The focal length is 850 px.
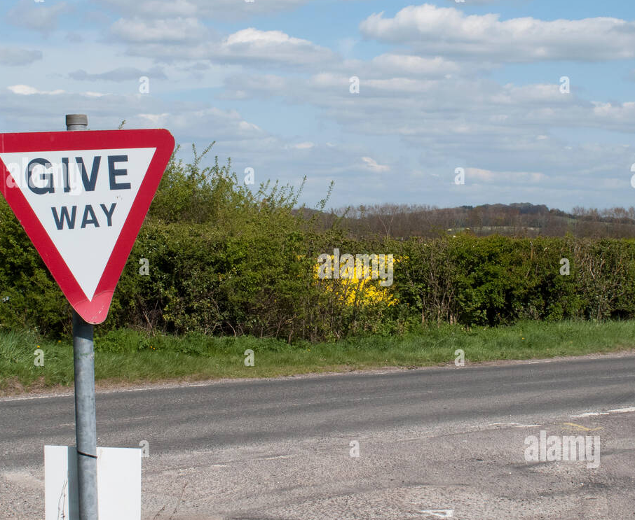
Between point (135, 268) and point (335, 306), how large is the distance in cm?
442

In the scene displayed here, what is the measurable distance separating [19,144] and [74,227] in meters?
0.42

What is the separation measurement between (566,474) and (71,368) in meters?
8.69

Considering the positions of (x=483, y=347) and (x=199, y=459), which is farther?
(x=483, y=347)

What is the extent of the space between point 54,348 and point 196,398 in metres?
4.36

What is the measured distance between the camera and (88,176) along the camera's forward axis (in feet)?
12.1

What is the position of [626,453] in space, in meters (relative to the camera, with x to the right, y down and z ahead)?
(3.21, 2.02, 8.66)

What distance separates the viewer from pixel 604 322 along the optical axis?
2252 centimetres

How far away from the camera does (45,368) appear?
45.4ft

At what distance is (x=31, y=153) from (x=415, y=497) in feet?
15.3

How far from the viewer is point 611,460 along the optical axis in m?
8.41

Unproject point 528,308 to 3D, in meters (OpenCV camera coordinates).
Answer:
(5.51, 1.26, 22.04)

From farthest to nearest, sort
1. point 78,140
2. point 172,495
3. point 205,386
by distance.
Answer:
point 205,386 > point 172,495 > point 78,140

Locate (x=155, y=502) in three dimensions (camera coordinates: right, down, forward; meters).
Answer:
(-1.32, 1.97, 6.93)

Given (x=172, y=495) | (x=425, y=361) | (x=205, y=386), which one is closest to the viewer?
(x=172, y=495)

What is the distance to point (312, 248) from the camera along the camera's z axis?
18745mm

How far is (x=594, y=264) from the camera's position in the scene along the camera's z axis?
75.5 ft

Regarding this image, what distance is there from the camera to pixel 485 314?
2146 centimetres

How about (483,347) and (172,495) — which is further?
(483,347)

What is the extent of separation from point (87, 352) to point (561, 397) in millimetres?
9973

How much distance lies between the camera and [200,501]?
6959mm

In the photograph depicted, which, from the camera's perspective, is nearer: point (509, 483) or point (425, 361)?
point (509, 483)

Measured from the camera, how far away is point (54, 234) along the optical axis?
12.1ft
